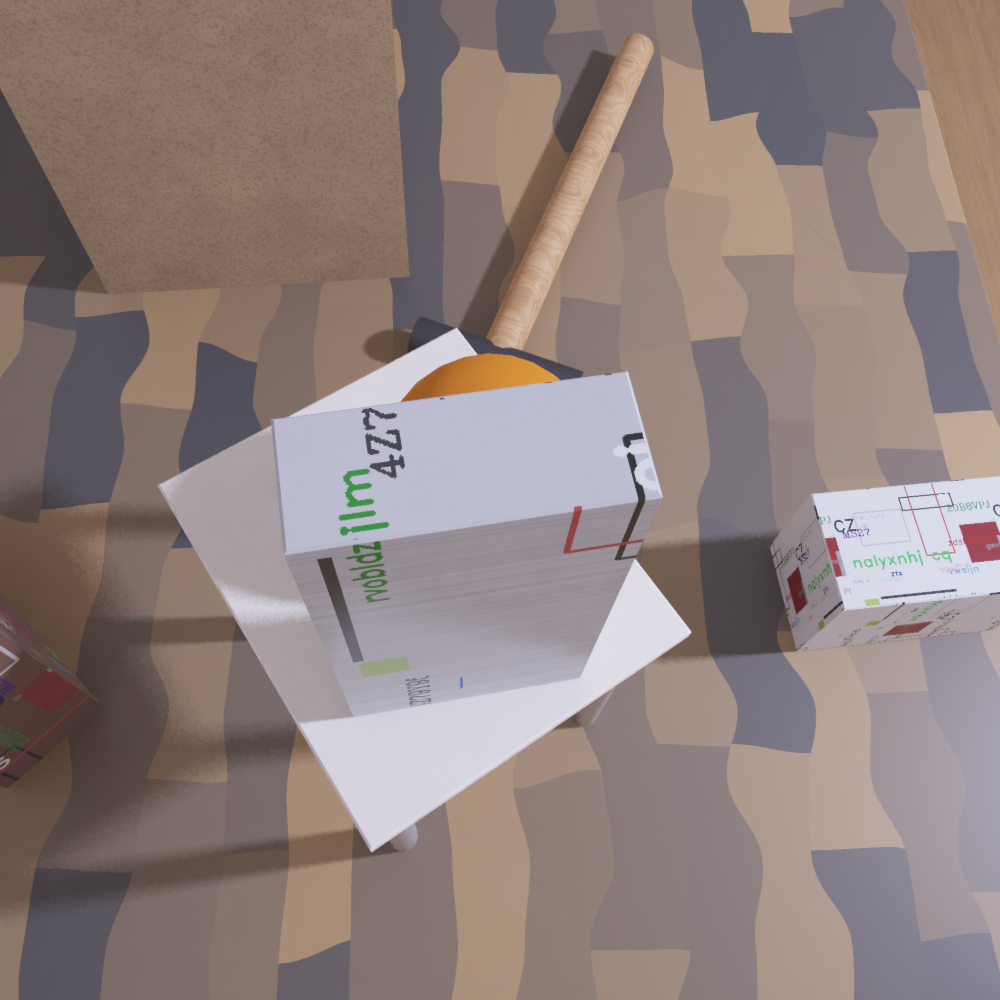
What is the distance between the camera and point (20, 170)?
2.249ft

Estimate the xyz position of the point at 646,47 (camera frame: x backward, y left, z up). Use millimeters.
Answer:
(-732, -111, 343)

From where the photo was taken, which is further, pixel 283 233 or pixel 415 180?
pixel 415 180

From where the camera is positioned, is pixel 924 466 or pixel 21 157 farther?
pixel 21 157

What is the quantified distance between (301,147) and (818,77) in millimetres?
440

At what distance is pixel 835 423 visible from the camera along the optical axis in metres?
0.63

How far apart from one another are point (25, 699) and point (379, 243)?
34.3 centimetres

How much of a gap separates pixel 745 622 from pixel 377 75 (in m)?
0.36

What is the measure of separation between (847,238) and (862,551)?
0.950 ft

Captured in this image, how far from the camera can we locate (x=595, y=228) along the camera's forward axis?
2.250 feet

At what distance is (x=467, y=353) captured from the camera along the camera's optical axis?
43.1 centimetres

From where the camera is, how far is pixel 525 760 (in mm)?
527

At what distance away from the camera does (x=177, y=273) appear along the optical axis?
2.075 feet

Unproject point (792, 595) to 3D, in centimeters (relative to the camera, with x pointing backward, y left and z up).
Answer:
(-55.8, -16.9, -5.5)

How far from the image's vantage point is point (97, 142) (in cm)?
52.8

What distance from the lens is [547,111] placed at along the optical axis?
73.1 centimetres

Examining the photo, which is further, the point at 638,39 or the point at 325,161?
the point at 638,39
